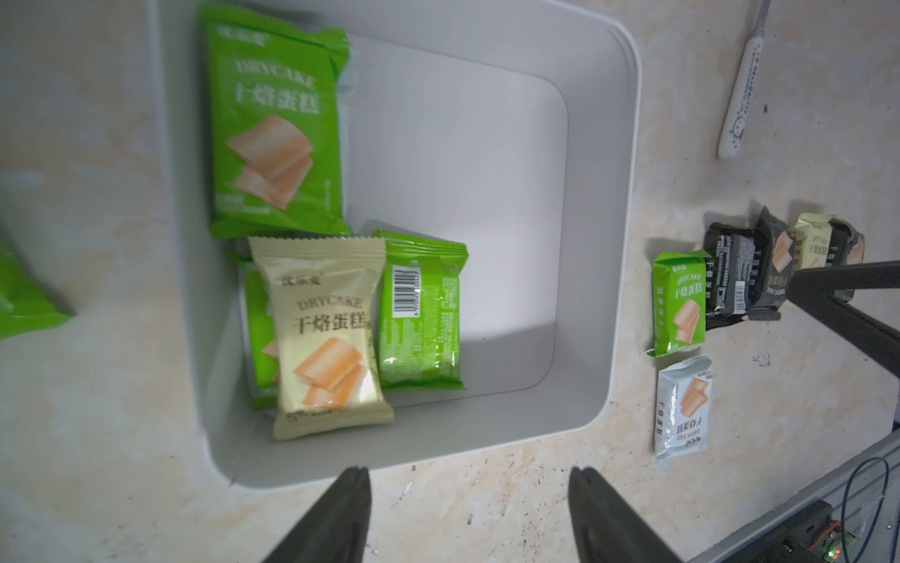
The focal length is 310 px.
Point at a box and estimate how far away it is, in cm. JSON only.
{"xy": [623, 193], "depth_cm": 16.2}
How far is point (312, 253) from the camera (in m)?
0.134
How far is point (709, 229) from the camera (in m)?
0.241
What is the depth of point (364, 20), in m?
0.143
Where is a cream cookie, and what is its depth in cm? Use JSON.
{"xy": [326, 337], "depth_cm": 13.9}
